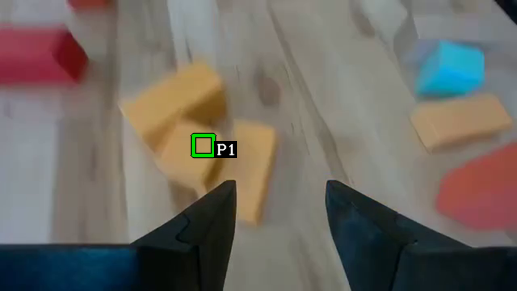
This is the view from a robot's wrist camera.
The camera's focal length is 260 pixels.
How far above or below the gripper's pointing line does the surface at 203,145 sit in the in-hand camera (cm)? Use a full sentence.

Viewed through the wrist-mounted camera, the surface at 203,145 is displaced vertically from the gripper's boresight by 0.6 cm up.

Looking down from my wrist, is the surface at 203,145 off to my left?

Yes.

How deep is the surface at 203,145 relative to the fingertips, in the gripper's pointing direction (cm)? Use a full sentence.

The fingertips would draw even with the surface at 203,145 after a forward move of 4.1 cm.

